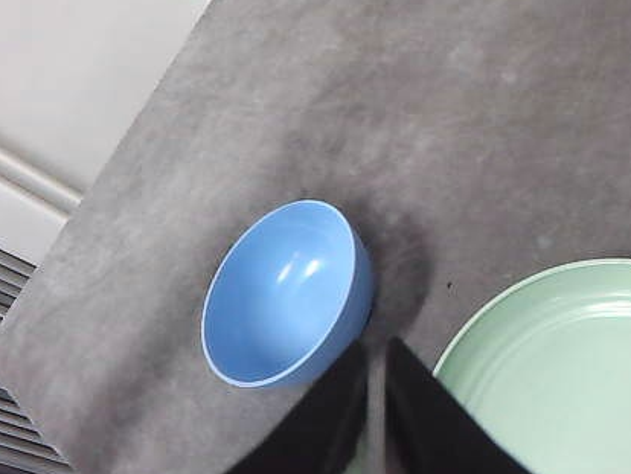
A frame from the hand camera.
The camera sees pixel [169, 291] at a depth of 643 millimetres.
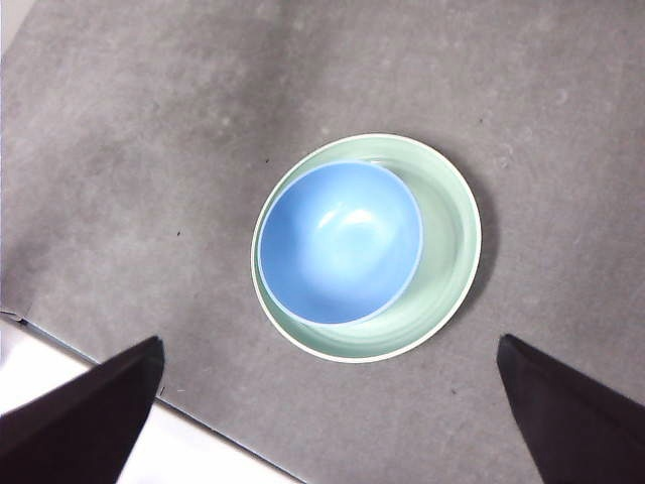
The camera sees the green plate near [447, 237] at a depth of 380 millimetres.
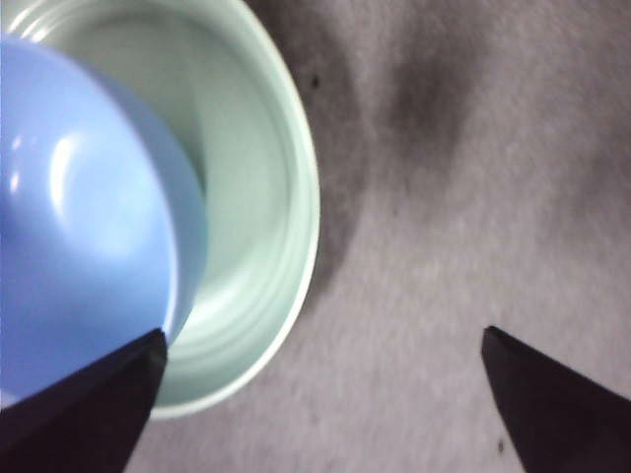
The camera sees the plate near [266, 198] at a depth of 191 millimetres.
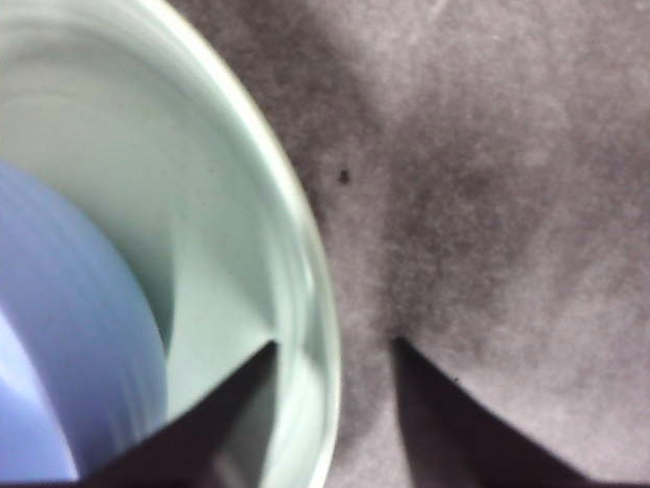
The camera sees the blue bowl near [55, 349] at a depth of 83 millimetres.
